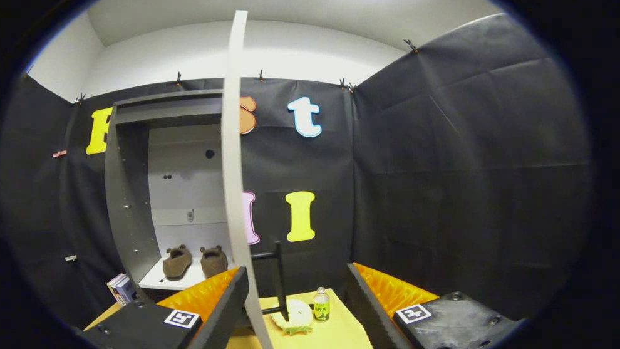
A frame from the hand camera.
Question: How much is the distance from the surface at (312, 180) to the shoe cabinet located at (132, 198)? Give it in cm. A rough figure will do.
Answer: 90 centimetres

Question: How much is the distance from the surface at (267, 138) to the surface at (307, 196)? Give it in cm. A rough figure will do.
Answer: 43 centimetres

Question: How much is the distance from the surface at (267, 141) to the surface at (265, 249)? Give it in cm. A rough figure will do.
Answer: 68 centimetres

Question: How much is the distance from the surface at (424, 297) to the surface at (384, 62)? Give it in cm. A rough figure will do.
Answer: 209 centimetres

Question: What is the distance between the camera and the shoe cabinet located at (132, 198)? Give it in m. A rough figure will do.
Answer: 0.48 metres

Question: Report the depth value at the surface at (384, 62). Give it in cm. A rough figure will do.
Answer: 158 centimetres

